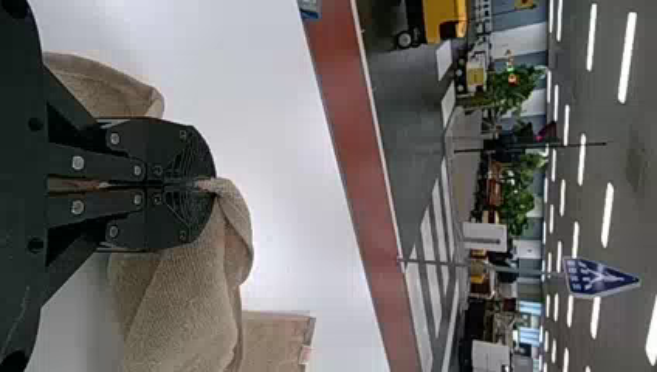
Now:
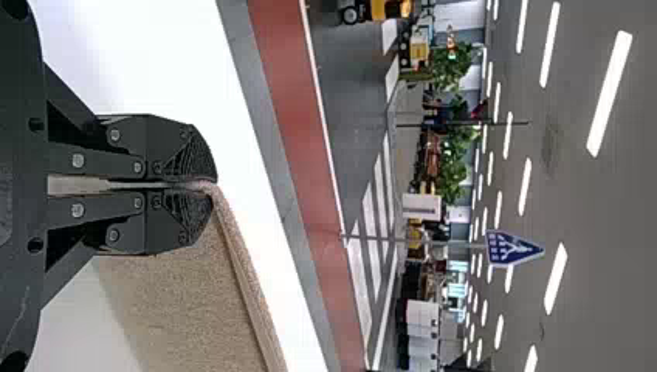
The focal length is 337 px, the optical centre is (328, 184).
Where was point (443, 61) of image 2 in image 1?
[503, 85]
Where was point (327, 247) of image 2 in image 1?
[383, 271]
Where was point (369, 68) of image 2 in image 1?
[424, 93]
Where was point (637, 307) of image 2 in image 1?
out of view
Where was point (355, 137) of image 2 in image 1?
[411, 160]
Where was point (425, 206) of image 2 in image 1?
[488, 236]
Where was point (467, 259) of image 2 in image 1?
[540, 300]
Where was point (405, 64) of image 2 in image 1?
[461, 90]
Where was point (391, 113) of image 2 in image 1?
[448, 138]
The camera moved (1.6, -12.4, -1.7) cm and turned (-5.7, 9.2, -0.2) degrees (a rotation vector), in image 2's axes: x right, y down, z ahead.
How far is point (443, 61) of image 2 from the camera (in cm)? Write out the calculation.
In image 1: (503, 85)
Lens distortion: small
With the camera's turn undone = (503, 85) rotated by (5.7, -9.2, 0.2) degrees = (444, 56)
Parallax in y = 56 - 61 = -5 px, too small to triangulate
Depth by eye ≈ 885.4 cm
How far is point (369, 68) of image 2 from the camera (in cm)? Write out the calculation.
In image 1: (424, 93)
Lens distortion: small
With the camera's turn undone = (424, 93) rotated by (5.7, -9.2, 0.2) degrees = (370, 60)
Parallax in y = 60 - 68 = -8 px, too small to triangulate
Depth by eye ≈ 523.8 cm
